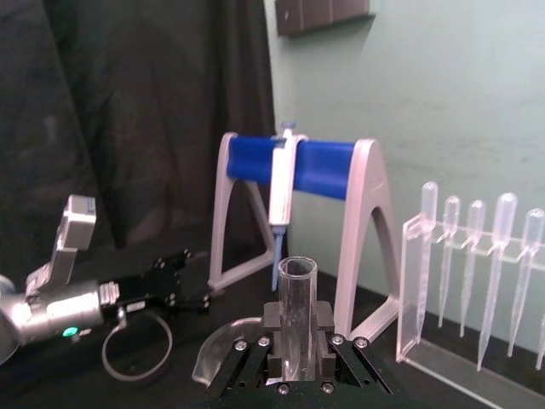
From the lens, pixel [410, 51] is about 687 millimetres away.
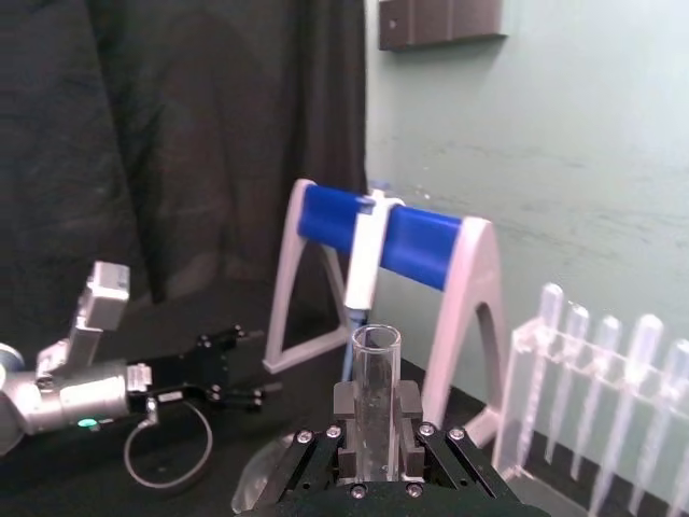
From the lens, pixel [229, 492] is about 436 millimetres away.
